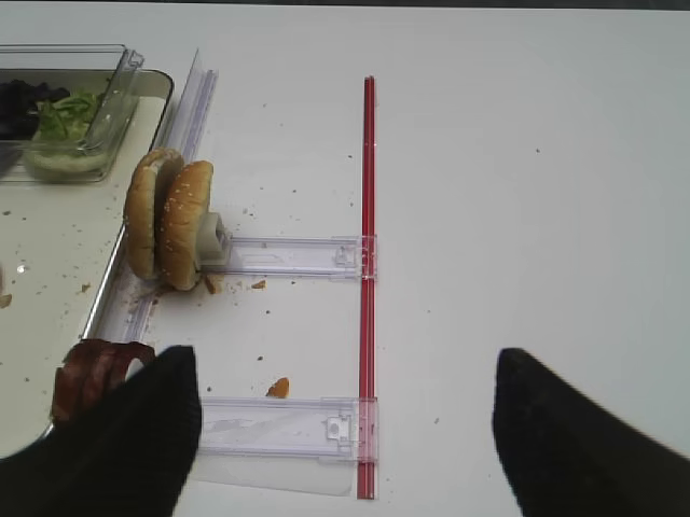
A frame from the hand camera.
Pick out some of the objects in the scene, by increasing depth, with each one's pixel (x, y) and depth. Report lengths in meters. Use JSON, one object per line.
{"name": "red strip", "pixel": [366, 489], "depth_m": 0.312}
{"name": "clear plastic rail", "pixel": [340, 430], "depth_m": 0.332}
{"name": "clear plastic rail", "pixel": [340, 257], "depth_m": 0.412}
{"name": "beige tray", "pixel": [57, 242], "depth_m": 0.417}
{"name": "clear plastic container", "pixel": [77, 138], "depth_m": 0.463}
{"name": "green lettuce", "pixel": [69, 119], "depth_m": 0.474}
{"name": "clear plastic rail", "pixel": [184, 135], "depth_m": 0.496}

